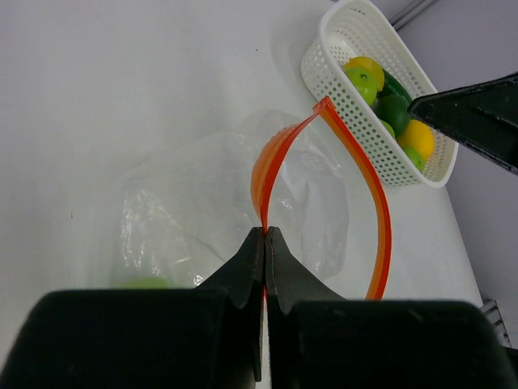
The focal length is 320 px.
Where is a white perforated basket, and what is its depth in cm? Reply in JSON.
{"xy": [354, 30], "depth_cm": 62.6}
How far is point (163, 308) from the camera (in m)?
0.03
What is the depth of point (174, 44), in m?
0.43
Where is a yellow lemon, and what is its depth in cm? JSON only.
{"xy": [366, 62], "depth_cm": 57.7}
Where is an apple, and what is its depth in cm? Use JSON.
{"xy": [362, 79], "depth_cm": 51.4}
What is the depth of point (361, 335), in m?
0.03
